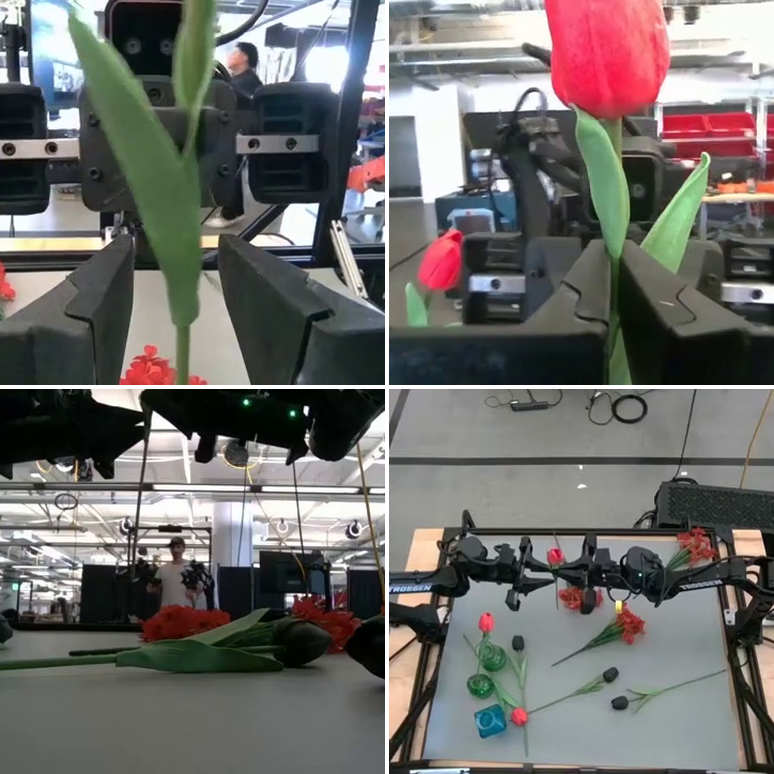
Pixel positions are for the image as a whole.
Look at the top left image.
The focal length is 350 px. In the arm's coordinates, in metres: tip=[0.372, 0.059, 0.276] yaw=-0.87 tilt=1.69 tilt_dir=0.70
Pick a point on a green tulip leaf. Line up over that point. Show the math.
Green tulip leaf: at (159, 203)
Going straight down, the gripper lands at: (178, 256)
Error right in the image ≈ -0.006 m
Error up in the image ≈ -0.007 m, ignoring height (the point only appears above the landing spot because of the viewpoint)
Image right, in the arm's axes = (cos(yaw), sin(yaw)) = (cos(-0.87), sin(-0.87)) = (0.645, -0.764)
Image up, in the arm's axes = (-sin(yaw), cos(yaw)) = (0.764, 0.645)
Move = error right * image right + error up * image up = -0.006 * (0.645, -0.764) + (-0.007) * (0.764, 0.645) = (-0.009, 0.000) m
Target = tip + move = (0.372, 0.059) + (-0.009, 0.000) = (0.363, 0.059) m
Distance to move = sqrt((-0.009)^2 + 0.000^2) = 0.009 m
Lined up before the move (within 0.02 m)? 0.009 < 0.02, so yes
